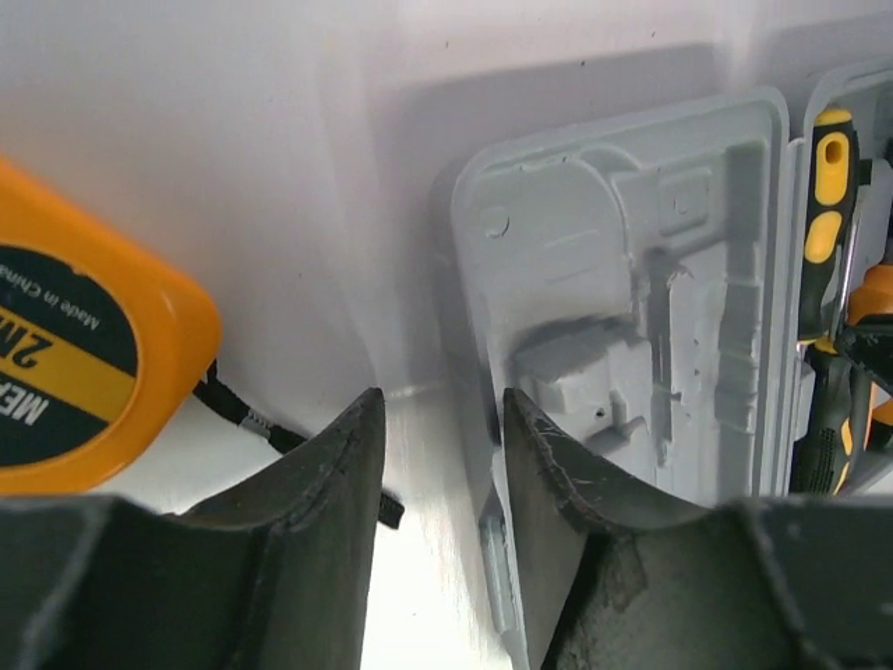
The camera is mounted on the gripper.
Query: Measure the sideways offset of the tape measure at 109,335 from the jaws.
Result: left 6cm
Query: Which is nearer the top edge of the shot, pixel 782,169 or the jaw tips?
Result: pixel 782,169
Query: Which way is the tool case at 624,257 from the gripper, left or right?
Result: right
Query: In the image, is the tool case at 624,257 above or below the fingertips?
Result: above
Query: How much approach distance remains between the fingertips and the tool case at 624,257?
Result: approximately 5cm
